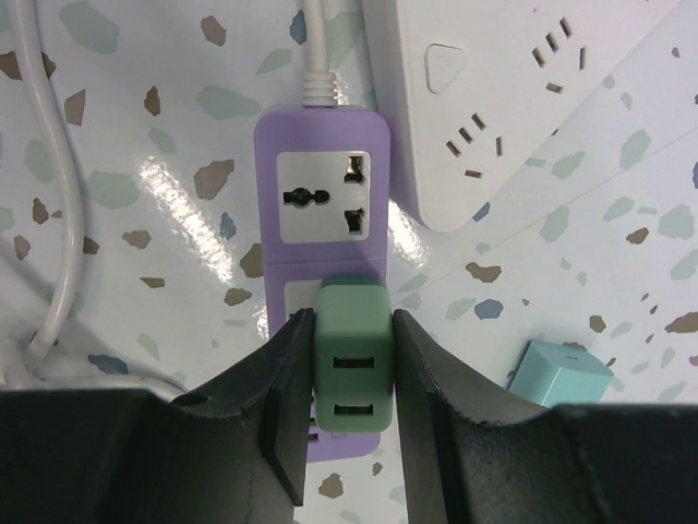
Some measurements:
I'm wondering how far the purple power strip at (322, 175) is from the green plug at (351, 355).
about 2.6 inches
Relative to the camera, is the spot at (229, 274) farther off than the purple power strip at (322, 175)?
yes
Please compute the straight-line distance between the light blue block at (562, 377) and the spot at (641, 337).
about 2.9 inches
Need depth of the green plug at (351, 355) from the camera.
about 5.2 inches
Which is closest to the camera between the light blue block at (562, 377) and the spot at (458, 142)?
the spot at (458, 142)
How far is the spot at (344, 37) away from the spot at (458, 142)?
about 2.5 inches
